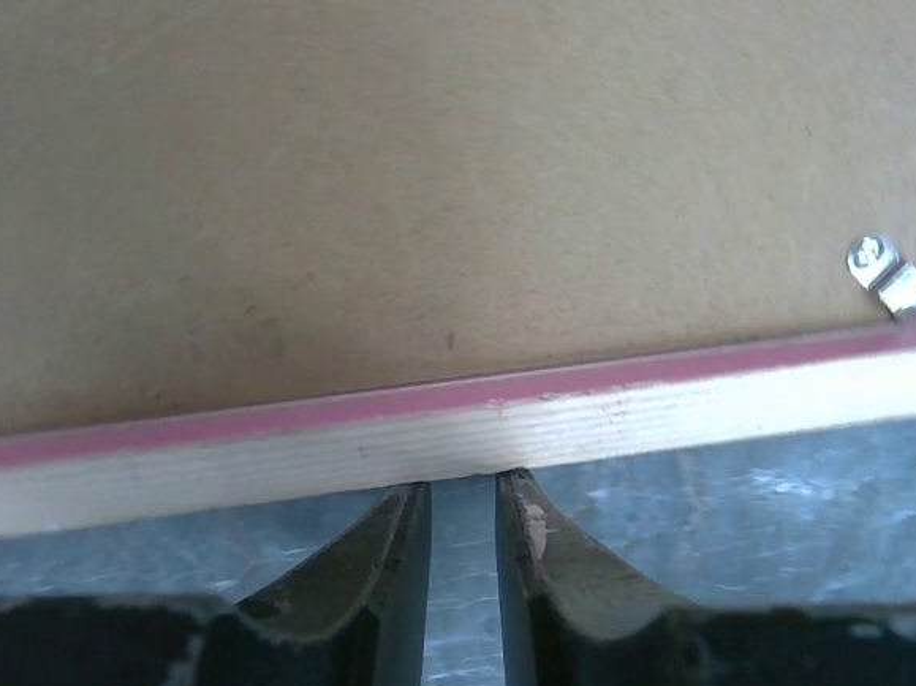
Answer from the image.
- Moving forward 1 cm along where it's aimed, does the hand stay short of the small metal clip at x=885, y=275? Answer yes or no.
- Yes.
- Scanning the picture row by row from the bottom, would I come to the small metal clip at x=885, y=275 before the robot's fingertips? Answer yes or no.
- No.
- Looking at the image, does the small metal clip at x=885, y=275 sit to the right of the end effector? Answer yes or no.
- Yes.
